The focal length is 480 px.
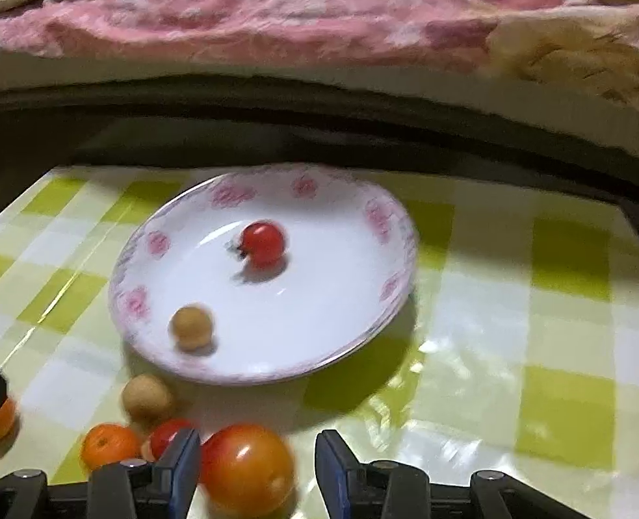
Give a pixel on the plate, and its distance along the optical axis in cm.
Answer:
[389, 294], 25.6 cm

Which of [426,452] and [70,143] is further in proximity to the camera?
[70,143]

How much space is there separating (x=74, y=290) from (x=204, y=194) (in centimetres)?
11.8

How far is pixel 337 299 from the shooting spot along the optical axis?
0.930 ft

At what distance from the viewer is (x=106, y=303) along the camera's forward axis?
1.009 feet

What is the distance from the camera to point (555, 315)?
265mm

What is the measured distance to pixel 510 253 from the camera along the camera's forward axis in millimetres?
303

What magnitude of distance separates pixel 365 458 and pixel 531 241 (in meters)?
0.185

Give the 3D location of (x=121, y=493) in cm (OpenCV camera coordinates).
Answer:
(-3.6, 4.2, 7.6)

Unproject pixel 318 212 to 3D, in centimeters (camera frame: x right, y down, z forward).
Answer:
(-0.1, -3.3, 33.4)

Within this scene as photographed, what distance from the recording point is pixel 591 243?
0.292 meters

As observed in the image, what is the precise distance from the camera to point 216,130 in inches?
14.92

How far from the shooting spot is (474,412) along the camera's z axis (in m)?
0.227

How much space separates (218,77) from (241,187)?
0.100 m

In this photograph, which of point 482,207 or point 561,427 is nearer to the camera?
point 561,427

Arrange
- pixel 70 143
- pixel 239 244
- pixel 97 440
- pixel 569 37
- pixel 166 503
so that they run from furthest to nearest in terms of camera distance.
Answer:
1. pixel 70 143
2. pixel 239 244
3. pixel 569 37
4. pixel 97 440
5. pixel 166 503

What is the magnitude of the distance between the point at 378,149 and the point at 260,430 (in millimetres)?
218

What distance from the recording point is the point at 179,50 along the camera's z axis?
31.9 cm
